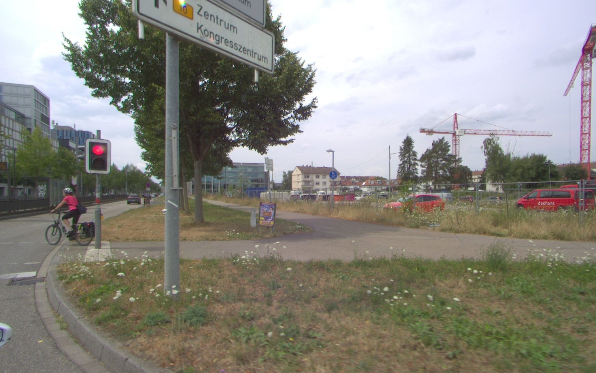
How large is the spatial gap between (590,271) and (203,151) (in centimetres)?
1511

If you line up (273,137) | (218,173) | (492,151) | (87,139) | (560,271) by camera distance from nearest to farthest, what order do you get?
1. (560,271)
2. (87,139)
3. (273,137)
4. (218,173)
5. (492,151)

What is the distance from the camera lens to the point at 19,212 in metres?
25.2

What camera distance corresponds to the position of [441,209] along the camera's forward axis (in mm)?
18396

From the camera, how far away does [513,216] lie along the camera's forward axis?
1243 cm

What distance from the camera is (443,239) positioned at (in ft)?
36.9

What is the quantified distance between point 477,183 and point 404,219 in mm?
3784

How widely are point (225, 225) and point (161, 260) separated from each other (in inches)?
350

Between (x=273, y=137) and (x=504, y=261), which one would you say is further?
(x=273, y=137)

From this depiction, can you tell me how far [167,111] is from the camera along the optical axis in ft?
15.4

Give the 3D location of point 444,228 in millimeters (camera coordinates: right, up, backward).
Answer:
(5918, -1620, -13210)

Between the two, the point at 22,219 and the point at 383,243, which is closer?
the point at 383,243

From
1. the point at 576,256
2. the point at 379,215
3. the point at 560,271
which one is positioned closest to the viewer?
the point at 560,271

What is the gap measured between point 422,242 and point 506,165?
62.2m

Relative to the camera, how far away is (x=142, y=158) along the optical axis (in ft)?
115

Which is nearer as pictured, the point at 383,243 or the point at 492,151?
the point at 383,243

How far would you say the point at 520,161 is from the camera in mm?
61233

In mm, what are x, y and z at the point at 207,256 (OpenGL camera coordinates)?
(-2269, -1688, -8366)

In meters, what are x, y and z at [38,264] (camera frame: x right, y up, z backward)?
(-5.93, -1.73, -7.70)

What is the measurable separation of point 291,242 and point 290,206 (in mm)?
19734

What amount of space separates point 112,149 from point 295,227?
7979mm

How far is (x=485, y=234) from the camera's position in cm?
1200

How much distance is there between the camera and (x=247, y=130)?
1426cm
